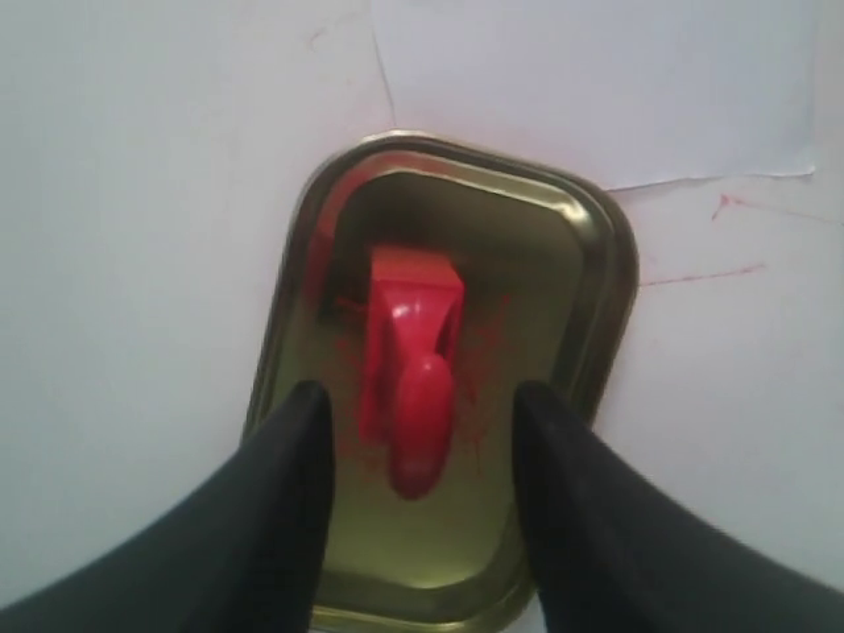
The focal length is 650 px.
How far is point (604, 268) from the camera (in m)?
0.168
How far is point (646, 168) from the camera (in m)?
0.167
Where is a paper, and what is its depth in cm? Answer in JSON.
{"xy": [625, 92], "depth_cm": 16.3}
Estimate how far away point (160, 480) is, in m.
0.179
